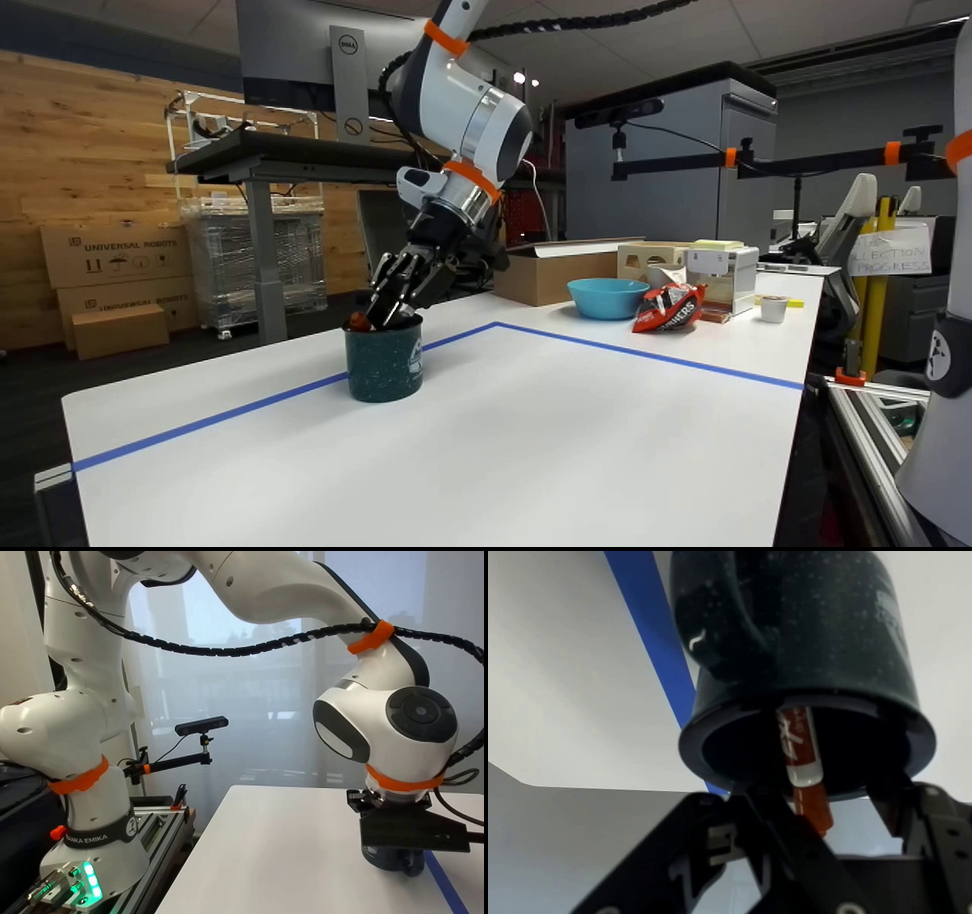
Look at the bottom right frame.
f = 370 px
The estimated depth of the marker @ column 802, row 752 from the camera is 16.8 cm.
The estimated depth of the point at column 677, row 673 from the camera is 25.7 cm.
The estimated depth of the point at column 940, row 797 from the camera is 11.7 cm.
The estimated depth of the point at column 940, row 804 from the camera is 11.3 cm.
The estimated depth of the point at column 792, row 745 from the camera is 16.8 cm.
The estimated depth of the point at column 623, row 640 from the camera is 23.3 cm.
